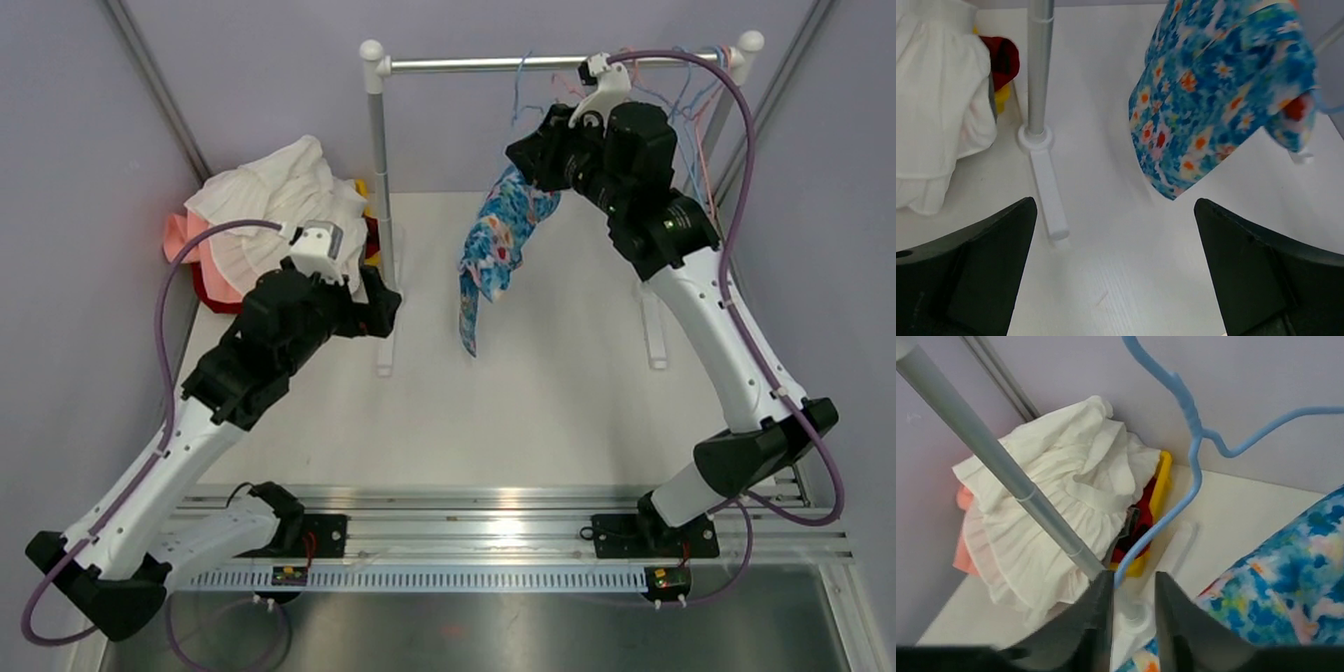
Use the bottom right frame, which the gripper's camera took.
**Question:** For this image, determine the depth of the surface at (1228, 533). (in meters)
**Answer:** The surface at (1228, 533) sits about 0.649m away.

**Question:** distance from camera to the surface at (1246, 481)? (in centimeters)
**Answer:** About 69.7cm from the camera.

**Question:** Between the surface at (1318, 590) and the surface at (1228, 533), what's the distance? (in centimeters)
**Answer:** Around 42.7cm.

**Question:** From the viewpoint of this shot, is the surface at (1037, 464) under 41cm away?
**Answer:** no

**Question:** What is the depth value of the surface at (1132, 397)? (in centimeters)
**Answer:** 68.2cm from the camera.

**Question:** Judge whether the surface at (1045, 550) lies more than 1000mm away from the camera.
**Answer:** no

